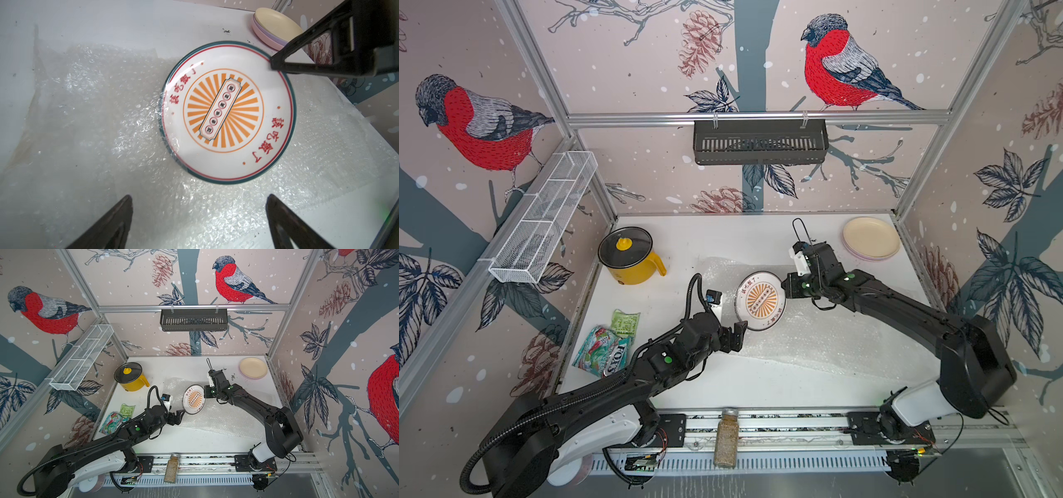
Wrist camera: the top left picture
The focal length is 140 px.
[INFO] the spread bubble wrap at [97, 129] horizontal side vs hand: left
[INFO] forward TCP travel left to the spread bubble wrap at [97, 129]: 4.4 in
